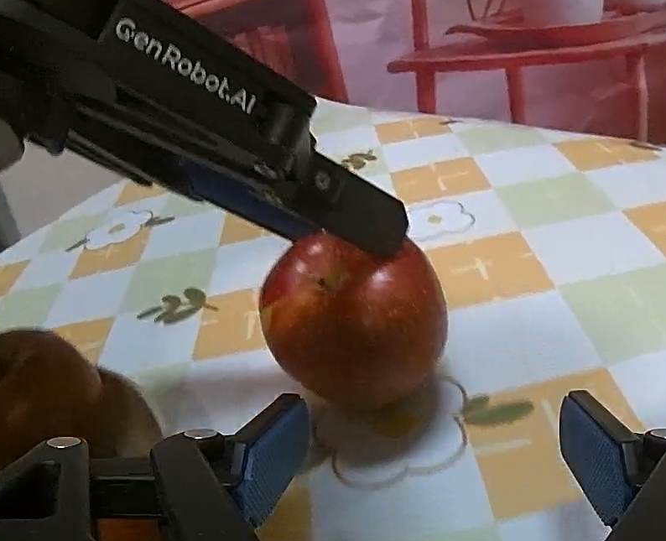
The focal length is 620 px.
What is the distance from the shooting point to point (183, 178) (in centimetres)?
17.9

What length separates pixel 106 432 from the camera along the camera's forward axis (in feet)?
0.657

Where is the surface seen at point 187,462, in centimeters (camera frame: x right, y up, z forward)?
(-2.3, -2.9, 9.0)

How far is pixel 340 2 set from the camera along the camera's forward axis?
2.492ft

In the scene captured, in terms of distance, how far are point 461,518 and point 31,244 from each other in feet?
1.356

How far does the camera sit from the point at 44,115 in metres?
0.145

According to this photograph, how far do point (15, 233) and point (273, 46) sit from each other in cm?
82.1

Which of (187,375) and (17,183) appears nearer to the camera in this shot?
(187,375)

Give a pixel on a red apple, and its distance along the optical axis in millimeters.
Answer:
(356, 330), 189 millimeters

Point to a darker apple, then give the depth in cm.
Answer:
(18,397), 18.8 cm

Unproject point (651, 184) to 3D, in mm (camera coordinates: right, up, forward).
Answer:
(174, 48, 312)

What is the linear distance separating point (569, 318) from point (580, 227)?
0.244 ft

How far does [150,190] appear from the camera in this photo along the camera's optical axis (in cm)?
48.6

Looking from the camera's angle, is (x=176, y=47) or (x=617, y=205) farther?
(x=617, y=205)

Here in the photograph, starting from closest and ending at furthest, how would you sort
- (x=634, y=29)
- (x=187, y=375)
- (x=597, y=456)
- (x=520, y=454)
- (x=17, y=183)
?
(x=597, y=456) < (x=520, y=454) < (x=187, y=375) < (x=634, y=29) < (x=17, y=183)

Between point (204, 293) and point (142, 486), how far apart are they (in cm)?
24.0

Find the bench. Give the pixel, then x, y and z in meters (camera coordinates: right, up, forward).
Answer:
[631, 258], at (0.133, 0.005, 0.259)

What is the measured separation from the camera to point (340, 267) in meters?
0.193

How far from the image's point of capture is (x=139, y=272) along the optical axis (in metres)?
0.371

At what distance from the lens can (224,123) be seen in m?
0.127
